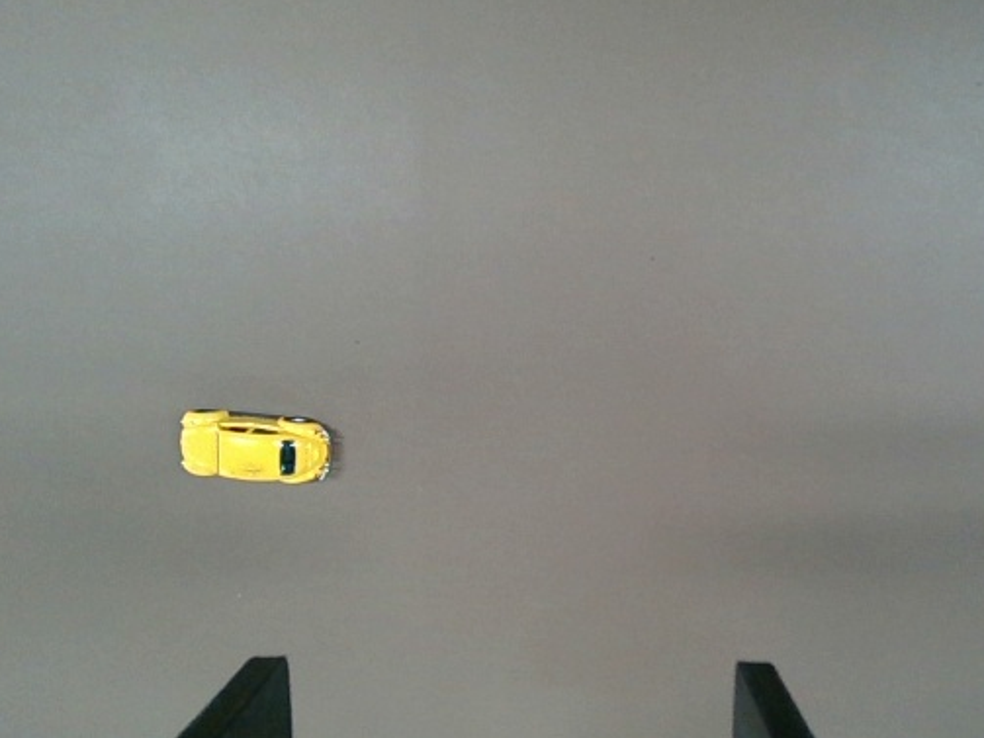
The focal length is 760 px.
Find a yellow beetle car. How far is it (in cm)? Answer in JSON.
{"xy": [243, 447], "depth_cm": 52.5}
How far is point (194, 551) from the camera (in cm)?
57.3
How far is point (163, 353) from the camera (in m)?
0.546
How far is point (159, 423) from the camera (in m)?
0.556
